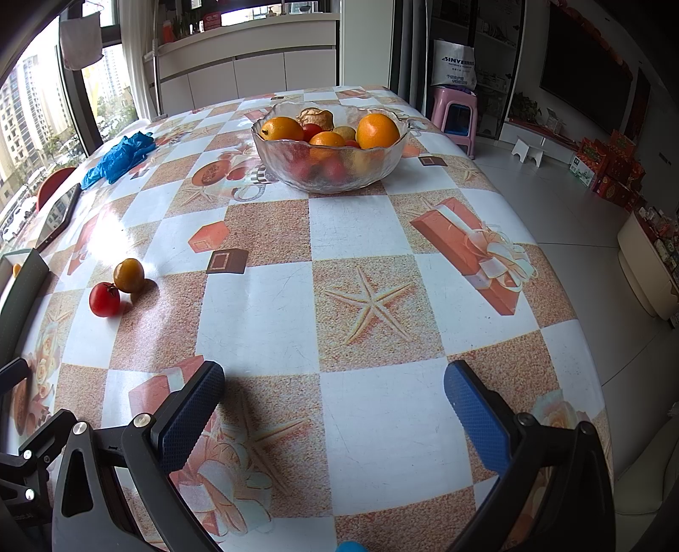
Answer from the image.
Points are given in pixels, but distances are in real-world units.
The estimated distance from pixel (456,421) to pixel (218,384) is 108 millimetres.
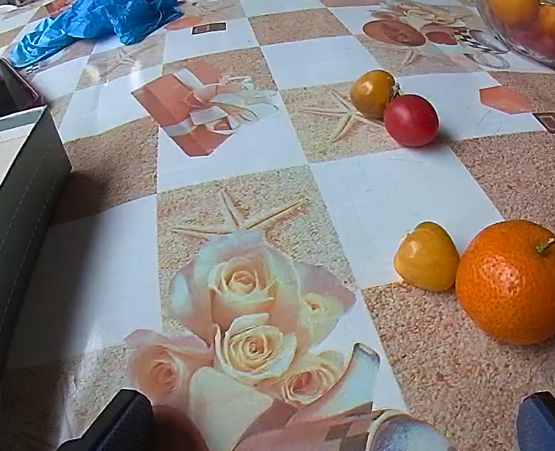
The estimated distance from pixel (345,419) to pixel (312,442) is 11 millimetres.
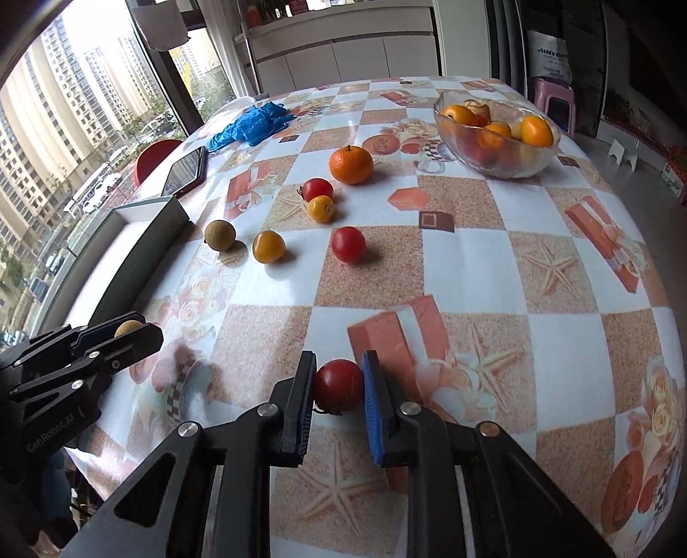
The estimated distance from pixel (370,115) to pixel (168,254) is 313 millimetres.
